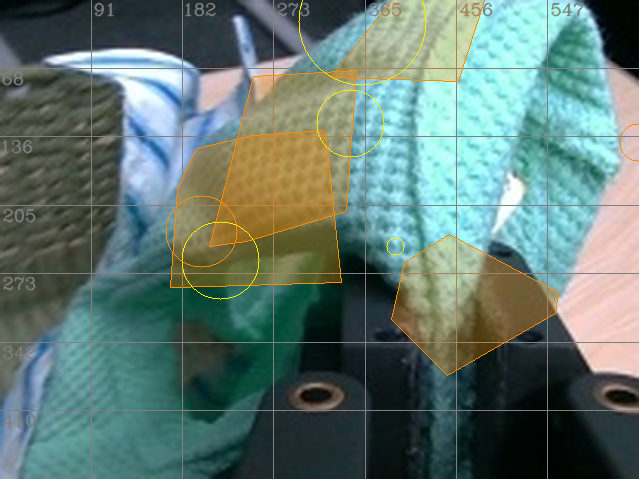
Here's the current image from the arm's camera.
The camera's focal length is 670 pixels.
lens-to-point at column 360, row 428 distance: 0.065 m
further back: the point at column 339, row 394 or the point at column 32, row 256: the point at column 32, row 256
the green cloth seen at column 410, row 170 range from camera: 0.087 m
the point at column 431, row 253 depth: 0.087 m
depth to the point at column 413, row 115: 0.088 m
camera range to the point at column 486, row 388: 0.083 m
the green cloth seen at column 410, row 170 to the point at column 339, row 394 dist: 0.032 m
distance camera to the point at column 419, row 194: 0.086 m
